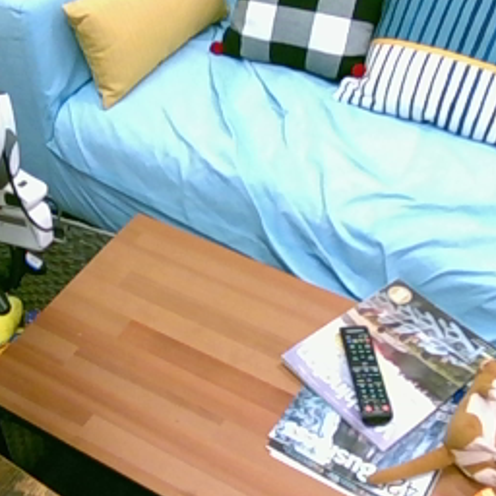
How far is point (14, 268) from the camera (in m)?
1.359
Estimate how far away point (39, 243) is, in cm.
129.9
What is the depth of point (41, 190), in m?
1.285
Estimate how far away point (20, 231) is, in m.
1.304
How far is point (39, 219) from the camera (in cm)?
127.9
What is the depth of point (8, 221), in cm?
130.5
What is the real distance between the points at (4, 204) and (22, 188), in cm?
3.7
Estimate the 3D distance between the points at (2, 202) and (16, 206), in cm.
2.3
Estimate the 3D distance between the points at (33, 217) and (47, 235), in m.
0.046
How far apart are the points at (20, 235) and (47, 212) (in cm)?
6.0
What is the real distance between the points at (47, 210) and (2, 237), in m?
0.093
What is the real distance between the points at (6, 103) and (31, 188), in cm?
14.1
